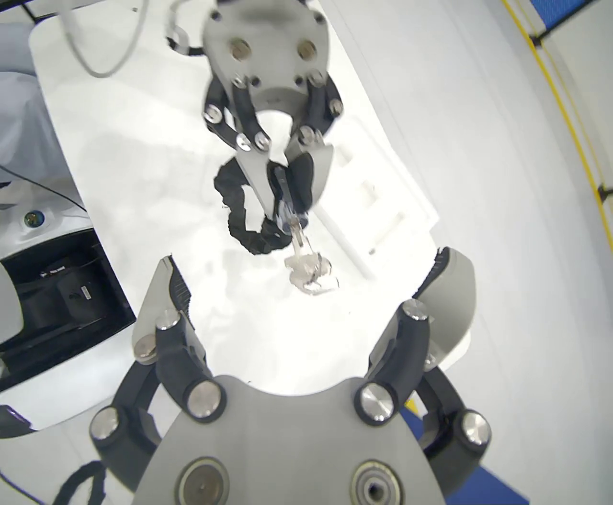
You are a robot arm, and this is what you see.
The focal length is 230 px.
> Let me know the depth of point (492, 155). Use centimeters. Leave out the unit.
144
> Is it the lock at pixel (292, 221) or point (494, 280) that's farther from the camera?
point (494, 280)
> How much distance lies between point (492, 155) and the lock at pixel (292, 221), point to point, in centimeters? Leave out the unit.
188
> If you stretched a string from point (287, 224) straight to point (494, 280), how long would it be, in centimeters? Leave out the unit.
171
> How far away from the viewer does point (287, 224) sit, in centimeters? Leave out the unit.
16
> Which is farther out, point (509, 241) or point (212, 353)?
point (509, 241)
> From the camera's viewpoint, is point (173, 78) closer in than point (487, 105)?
Yes.
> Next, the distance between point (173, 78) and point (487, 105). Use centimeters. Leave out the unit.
194
